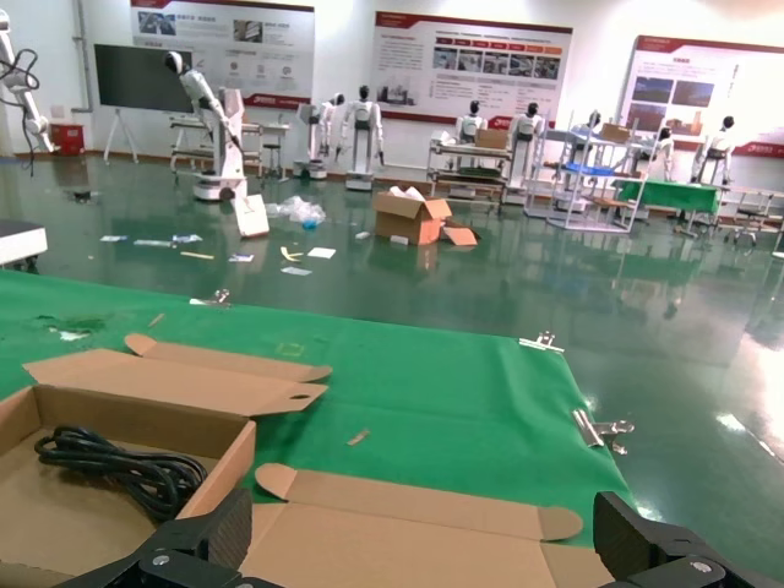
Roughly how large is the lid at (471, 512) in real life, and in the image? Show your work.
Physical size ≈ 28.4 cm
Endpoints: (272, 483), (581, 528)
Size in pixels = √((581 - 272)² + (528 - 483)²) = 312 px
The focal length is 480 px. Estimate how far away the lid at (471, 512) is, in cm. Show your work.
Depth = focal length × physical size / size in pixels = 480 × 28.4 / 312 = 43.7 cm
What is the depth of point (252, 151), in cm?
623.0
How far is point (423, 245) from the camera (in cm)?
445.6
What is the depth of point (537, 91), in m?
6.13
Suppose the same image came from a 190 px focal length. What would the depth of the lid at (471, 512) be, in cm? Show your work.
Depth = focal length × physical size / size in pixels = 190 × 28.4 / 312 = 17.3 cm
